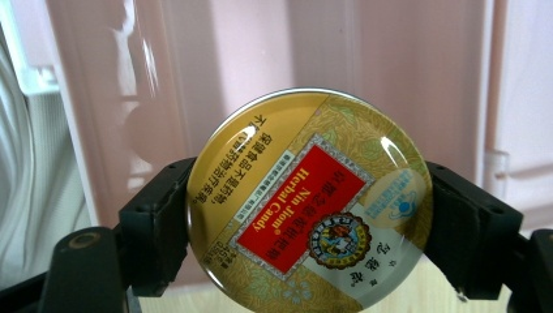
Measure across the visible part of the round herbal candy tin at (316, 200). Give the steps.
Physical size ≈ 6.0 cm
Endpoints: (188, 200), (431, 200)
Apparent size = 431 − 188 = 243 px
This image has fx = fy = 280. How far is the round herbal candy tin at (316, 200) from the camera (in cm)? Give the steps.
Distance = focal length × physical size / apparent size = 280 × 6.0 / 243 = 6.9 cm
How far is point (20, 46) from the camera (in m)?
0.208
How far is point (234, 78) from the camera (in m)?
0.223
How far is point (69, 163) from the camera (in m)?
0.288
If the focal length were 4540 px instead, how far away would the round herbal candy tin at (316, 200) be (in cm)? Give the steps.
Distance = focal length × physical size / apparent size = 4540 × 6.0 / 243 = 112.1 cm
